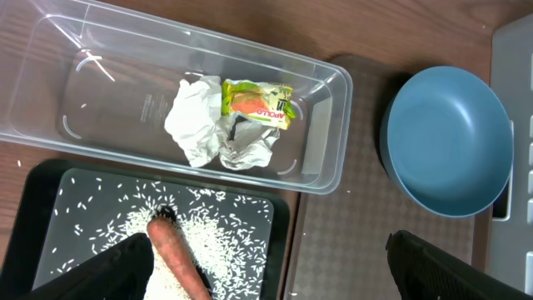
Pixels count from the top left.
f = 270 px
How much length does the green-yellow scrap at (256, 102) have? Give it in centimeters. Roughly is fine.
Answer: 8 cm
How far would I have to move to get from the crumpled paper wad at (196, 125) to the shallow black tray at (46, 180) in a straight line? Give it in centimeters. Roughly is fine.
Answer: 17 cm
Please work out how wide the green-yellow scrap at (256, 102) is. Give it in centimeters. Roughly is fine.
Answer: 4 cm
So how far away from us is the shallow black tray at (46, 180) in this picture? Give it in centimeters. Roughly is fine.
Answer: 29 cm
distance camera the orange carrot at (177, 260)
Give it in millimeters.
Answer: 296 mm
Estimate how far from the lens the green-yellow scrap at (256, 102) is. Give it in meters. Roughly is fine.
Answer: 0.30 m
